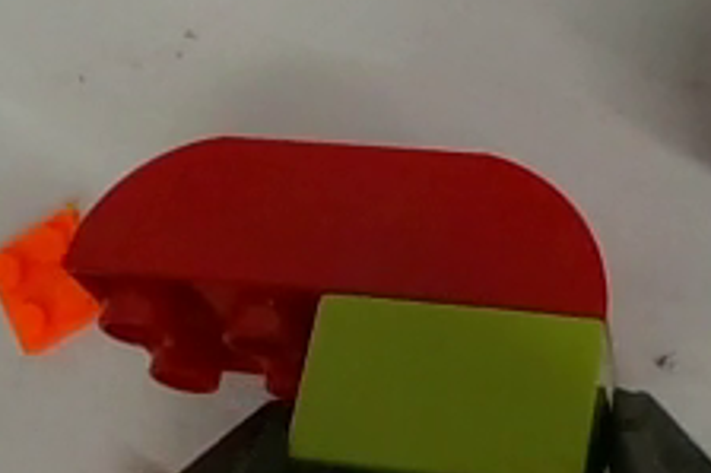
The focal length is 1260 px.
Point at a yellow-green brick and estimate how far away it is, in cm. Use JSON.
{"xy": [449, 388], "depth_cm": 13.0}
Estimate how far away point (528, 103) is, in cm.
17.1
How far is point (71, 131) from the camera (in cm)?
18.4
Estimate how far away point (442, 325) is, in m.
0.13
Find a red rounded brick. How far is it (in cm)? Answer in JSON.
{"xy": [341, 246], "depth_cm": 13.9}
